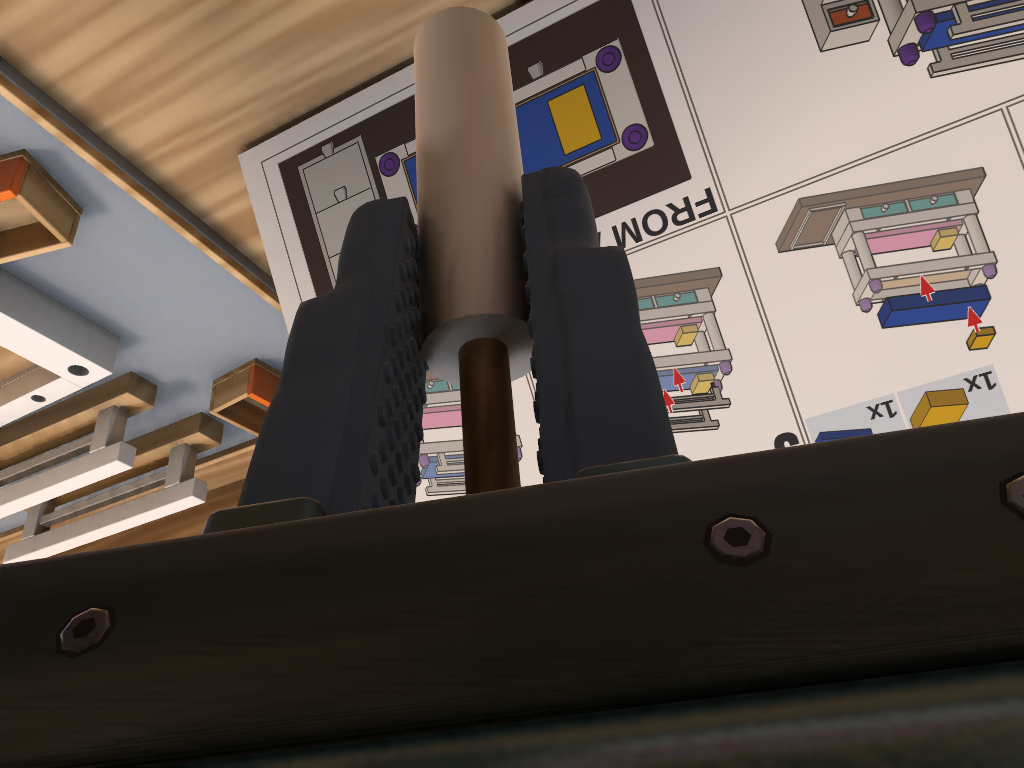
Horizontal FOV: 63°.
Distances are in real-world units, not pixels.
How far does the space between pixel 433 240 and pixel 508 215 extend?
1.3cm

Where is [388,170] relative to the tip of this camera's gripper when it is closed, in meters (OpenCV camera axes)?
(-0.039, -0.052, 0.159)

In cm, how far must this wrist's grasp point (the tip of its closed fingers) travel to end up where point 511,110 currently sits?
2.8

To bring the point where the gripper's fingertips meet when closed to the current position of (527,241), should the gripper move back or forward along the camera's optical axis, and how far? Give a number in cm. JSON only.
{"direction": "back", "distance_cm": 2.5}

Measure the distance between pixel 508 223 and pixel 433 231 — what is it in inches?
0.49

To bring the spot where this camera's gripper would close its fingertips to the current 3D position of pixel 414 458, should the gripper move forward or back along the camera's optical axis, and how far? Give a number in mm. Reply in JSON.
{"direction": "back", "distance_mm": 32}

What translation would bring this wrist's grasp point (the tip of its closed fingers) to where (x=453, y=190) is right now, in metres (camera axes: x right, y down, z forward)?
(-0.003, -0.006, -0.009)

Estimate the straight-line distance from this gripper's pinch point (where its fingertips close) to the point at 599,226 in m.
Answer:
0.138

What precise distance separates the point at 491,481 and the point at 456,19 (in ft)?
0.332

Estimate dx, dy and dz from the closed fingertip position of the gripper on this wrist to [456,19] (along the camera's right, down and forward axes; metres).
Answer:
(-0.005, -0.046, 0.017)

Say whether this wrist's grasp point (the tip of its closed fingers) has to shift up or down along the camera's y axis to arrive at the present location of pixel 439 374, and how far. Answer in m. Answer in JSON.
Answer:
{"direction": "down", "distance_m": 0.026}

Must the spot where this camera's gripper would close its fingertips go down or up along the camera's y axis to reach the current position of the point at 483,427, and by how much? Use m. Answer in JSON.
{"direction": "down", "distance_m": 0.034}

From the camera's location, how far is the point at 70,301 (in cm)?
39.4

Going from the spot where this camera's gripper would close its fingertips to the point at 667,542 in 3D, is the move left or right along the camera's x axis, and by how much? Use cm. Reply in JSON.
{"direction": "right", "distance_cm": 1.8}

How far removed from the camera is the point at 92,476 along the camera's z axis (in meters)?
0.430

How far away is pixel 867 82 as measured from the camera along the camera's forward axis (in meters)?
0.250

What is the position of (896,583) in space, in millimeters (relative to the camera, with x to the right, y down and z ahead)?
(25, 13, 55)

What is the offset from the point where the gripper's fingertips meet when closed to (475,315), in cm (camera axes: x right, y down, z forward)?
(0.1, 1.7, -2.4)

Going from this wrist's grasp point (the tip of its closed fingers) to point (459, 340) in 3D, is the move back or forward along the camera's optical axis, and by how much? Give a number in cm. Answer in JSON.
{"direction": "back", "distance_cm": 1.9}

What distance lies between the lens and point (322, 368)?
0.355 ft
